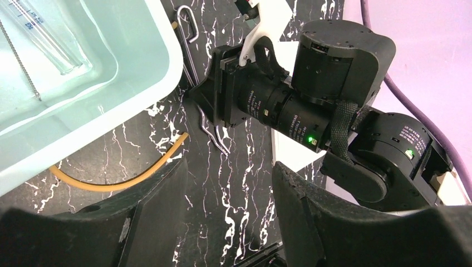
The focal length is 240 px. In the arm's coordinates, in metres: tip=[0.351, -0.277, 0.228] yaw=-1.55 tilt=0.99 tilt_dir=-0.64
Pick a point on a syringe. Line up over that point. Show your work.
Syringe: pixel (49, 44)
Spot straight below the gripper: (116, 131)
Offset right in the picture ~ -0.061 m
Offset up in the picture ~ 0.096 m
Picture right, in the arm's axes = (cos(yaw), sin(yaw)) = (cos(-1.55), sin(-1.55)) = (0.021, -1.000)
Picture up, in the arm's axes = (-sin(yaw), cos(yaw)) = (1.000, 0.021)
Move = offset right * picture right + offset up * picture up = -0.061 * (0.021, -1.000) + 0.096 * (1.000, 0.021) = (0.095, 0.063) m
Target = tip + move = (0.351, -0.277) + (0.095, 0.063) = (0.446, -0.214) m
Distance to move = sqrt(0.095**2 + 0.063**2) = 0.114 m
Lined up before moving (within 0.02 m)? 0.114 >= 0.02, so no
